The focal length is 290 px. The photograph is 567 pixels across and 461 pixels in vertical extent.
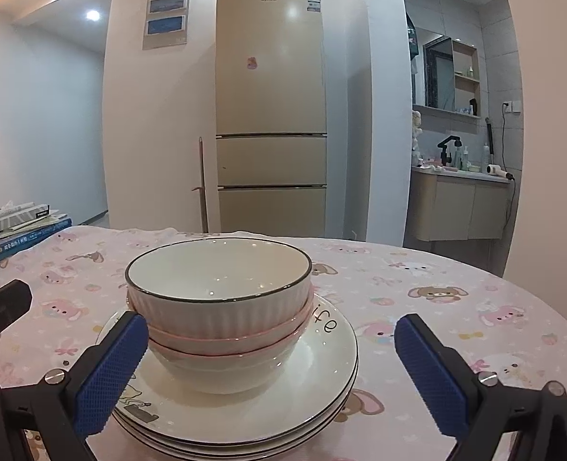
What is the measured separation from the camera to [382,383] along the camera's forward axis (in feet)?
0.71

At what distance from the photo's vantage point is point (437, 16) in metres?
1.56

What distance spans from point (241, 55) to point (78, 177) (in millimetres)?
2857

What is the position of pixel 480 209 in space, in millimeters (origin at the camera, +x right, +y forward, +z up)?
(1242, 1539, 133)

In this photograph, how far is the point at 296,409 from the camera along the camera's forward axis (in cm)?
17.8

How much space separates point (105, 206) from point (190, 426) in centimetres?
427.9

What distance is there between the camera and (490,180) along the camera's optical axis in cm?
147.8

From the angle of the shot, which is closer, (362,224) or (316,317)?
(316,317)

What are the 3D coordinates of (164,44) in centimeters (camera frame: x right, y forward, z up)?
(-77.9, 154.6, 124.6)

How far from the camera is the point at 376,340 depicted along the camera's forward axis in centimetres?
27.7

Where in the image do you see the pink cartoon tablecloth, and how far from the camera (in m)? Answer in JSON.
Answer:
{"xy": [485, 307], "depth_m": 0.319}

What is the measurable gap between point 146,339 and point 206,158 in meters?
1.60

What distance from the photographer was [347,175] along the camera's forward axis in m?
1.86

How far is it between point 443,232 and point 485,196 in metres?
0.39

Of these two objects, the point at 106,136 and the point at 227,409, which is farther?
the point at 106,136

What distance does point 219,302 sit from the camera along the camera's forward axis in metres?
0.12

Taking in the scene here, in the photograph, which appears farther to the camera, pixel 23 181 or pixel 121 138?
pixel 23 181

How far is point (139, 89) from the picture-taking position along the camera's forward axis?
161.8 cm
